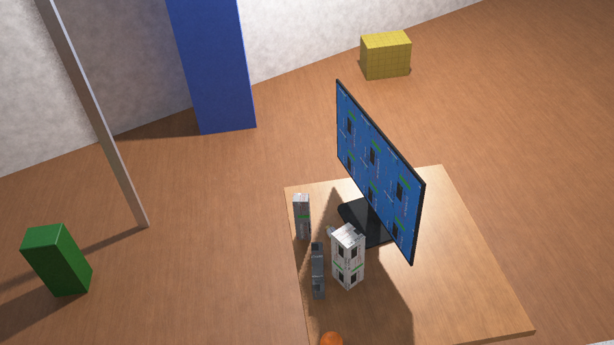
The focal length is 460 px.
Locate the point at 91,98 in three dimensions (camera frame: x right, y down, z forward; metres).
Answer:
(-0.967, -0.331, 2.069)

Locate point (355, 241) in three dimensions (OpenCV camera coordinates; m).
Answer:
(0.136, 0.194, 1.298)

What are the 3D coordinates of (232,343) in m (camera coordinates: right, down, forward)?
(-0.340, 0.785, 2.108)

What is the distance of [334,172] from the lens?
291.6cm

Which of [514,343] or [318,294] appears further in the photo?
[514,343]

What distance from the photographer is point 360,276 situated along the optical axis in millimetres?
1426

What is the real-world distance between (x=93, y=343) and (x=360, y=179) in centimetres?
151.8

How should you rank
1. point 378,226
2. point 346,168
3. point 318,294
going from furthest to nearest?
point 346,168 → point 378,226 → point 318,294

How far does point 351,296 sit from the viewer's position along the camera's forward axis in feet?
4.62

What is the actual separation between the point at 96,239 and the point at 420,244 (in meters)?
1.91

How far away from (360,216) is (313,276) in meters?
0.32

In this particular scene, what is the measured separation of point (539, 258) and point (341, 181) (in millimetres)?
1266

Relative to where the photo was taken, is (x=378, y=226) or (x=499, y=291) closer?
(x=499, y=291)

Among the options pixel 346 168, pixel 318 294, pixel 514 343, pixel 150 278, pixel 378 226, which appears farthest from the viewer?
pixel 150 278

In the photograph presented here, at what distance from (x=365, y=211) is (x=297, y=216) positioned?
282mm

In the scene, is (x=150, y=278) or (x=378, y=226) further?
(x=150, y=278)

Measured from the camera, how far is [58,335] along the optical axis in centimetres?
219.1

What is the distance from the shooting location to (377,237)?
1.56 meters

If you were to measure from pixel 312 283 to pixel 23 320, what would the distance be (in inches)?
66.72

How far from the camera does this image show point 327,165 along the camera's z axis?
9.753 ft

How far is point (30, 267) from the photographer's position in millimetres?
2496

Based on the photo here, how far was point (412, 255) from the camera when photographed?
1.34 metres

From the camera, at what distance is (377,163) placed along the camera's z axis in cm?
138.9
